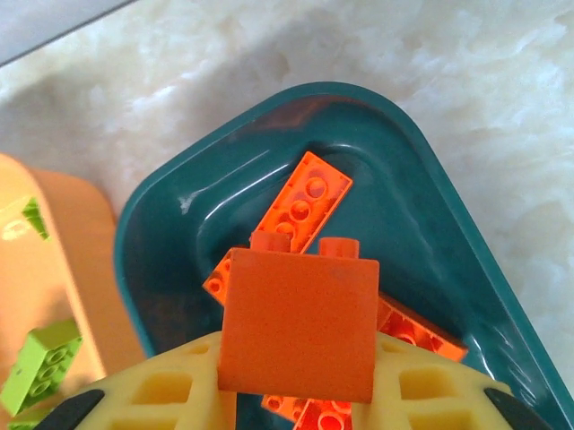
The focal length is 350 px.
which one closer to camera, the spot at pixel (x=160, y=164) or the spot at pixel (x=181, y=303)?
The spot at pixel (x=181, y=303)
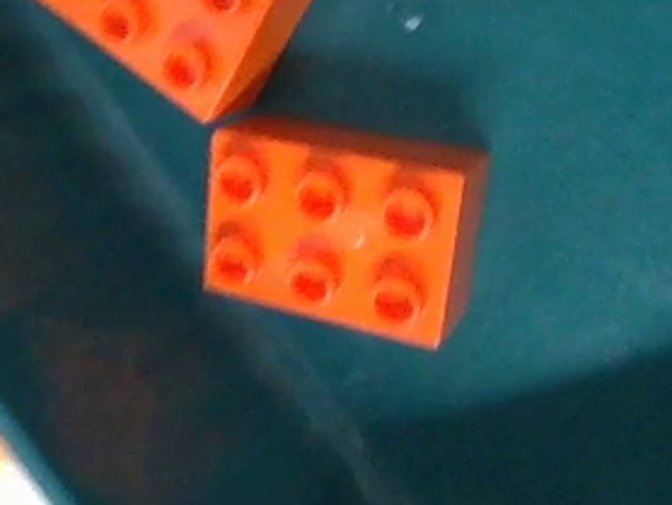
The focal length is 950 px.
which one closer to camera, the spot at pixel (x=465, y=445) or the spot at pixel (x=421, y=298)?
The spot at pixel (x=421, y=298)
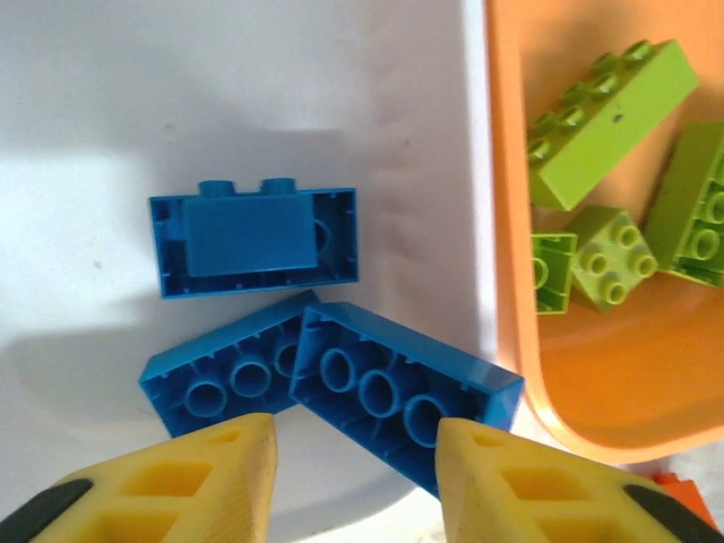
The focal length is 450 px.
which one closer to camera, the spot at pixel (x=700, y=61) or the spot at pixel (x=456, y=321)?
The spot at pixel (x=456, y=321)
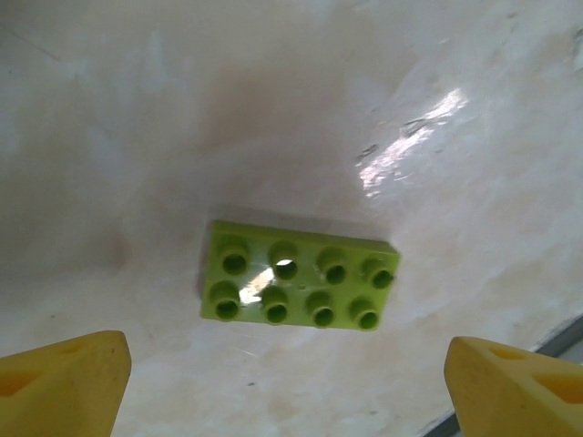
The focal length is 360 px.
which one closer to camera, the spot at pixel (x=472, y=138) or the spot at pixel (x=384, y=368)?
The spot at pixel (x=472, y=138)
